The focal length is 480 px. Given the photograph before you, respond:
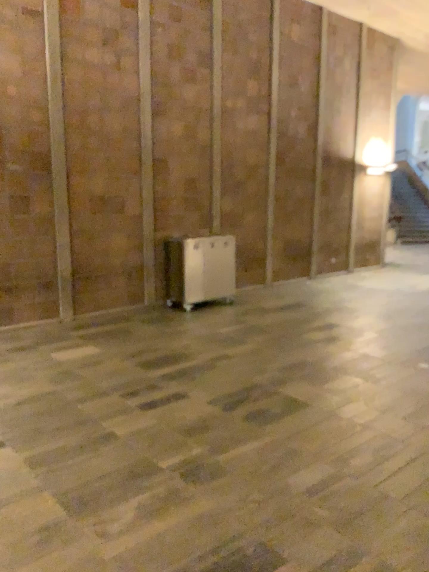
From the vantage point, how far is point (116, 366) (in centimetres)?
443

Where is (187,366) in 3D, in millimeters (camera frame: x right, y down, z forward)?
(-257, 762, 4465)

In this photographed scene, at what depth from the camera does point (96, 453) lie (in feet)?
9.64

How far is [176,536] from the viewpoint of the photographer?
7.32 feet

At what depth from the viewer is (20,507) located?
95.7 inches

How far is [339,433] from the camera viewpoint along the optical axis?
3.22 m

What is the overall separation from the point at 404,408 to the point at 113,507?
226 centimetres

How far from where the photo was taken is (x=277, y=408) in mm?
3578

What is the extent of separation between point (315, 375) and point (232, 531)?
2161 millimetres

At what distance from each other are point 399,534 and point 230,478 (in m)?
0.90

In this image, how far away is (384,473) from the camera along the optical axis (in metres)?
2.76

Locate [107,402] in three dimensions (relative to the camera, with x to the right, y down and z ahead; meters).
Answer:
(-0.82, 0.90, 3.67)

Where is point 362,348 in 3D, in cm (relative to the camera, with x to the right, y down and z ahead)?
(150, 66, 491)

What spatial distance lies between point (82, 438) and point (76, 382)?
38.6 inches

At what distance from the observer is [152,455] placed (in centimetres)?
292

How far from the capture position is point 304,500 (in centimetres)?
251
